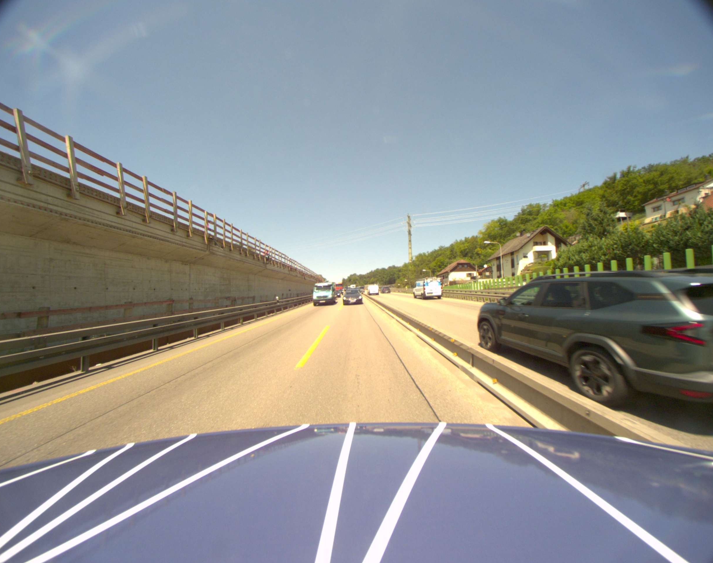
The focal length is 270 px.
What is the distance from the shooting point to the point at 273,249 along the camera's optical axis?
2678 cm

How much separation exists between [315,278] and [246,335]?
174 ft

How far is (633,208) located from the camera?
252ft

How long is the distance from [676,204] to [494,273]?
33732 mm

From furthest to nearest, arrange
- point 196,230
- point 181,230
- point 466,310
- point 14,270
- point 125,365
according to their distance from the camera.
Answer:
point 466,310 > point 196,230 > point 181,230 > point 14,270 > point 125,365

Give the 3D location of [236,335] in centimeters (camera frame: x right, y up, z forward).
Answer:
(-486, -218, 1060)

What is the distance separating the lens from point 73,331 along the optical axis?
7076mm

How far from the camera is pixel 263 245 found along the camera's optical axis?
23946 millimetres

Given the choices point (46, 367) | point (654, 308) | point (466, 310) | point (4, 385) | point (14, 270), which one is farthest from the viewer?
point (466, 310)

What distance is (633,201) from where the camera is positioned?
7534cm

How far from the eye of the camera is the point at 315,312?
63.8ft

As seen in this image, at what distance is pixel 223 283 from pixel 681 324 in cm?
2026

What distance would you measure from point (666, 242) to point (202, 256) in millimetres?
26782

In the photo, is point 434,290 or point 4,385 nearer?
point 4,385

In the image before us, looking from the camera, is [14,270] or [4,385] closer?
[4,385]

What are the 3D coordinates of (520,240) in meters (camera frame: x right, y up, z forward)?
(36.85, 9.02, 60.83)

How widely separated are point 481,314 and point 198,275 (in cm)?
1612

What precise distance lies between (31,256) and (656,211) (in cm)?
8861

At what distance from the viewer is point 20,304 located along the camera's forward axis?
23.4 ft

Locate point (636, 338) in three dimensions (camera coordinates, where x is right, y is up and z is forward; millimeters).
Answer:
(2952, -605, 2830)

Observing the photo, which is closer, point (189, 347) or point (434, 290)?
point (189, 347)

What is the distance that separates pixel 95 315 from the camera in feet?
25.2

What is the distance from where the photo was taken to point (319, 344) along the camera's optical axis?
8.06 metres
